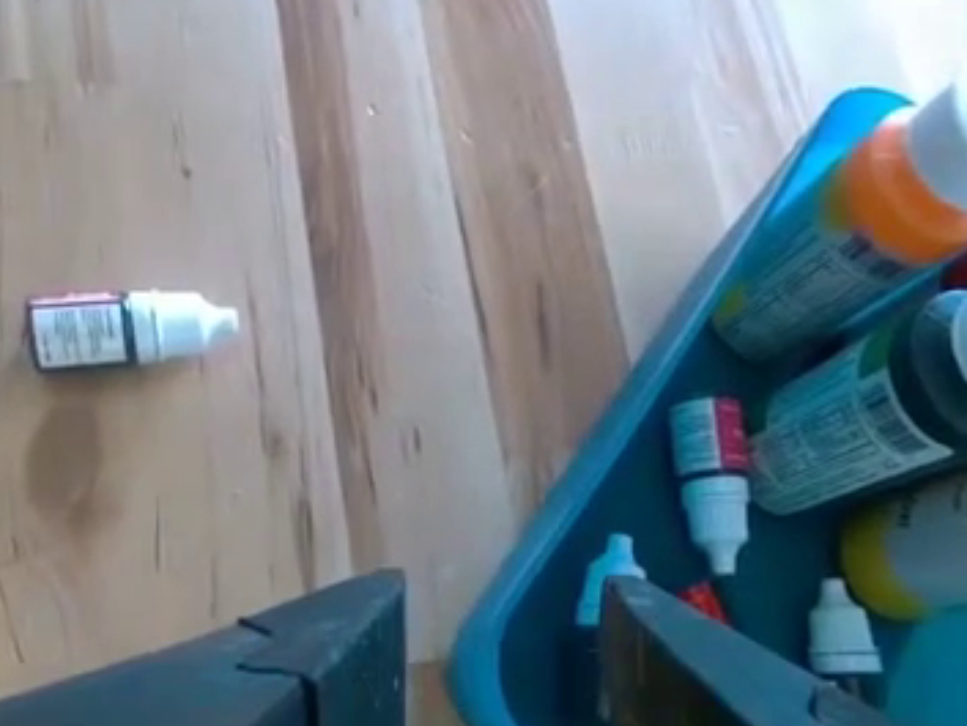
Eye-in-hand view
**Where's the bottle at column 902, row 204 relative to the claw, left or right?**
right

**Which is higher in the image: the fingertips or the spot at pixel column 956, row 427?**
the spot at pixel column 956, row 427

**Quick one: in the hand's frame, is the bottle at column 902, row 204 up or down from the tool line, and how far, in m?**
up by 0.039

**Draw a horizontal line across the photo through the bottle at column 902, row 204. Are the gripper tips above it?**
no

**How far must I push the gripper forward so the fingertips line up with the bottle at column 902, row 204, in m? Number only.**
0.106

